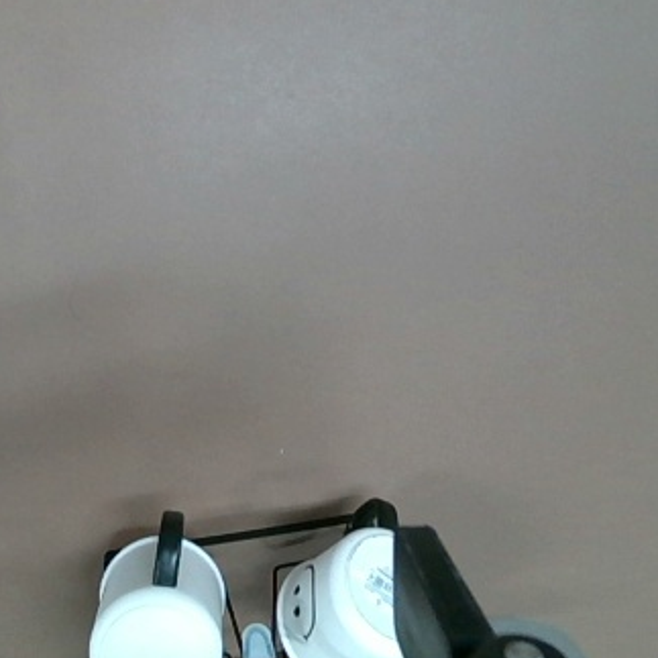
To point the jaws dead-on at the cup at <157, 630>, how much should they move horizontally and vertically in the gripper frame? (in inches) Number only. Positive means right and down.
[-0.9, 8.5]
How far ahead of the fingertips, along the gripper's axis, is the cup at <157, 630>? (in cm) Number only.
31.4
